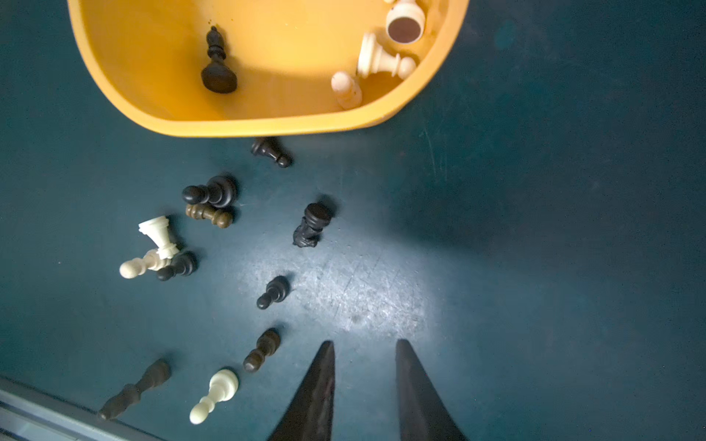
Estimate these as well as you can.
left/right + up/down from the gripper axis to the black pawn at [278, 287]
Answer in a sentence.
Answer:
The gripper should go 5.8 cm to the left and 3.4 cm down.
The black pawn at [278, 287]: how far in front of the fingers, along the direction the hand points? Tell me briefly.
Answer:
Close to 7.5 cm.
